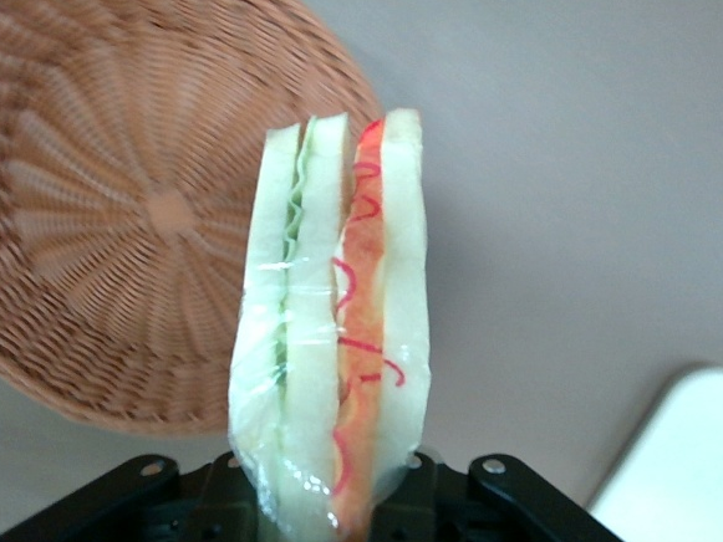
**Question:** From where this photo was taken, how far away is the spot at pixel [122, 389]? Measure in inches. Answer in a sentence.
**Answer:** The depth of the spot at pixel [122, 389] is 13.0 inches.

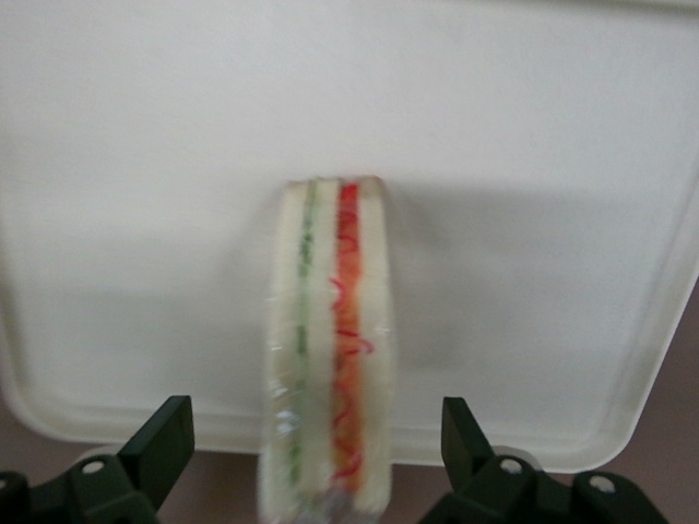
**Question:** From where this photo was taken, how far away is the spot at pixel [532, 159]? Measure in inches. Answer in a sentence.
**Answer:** The depth of the spot at pixel [532, 159] is 8.4 inches.

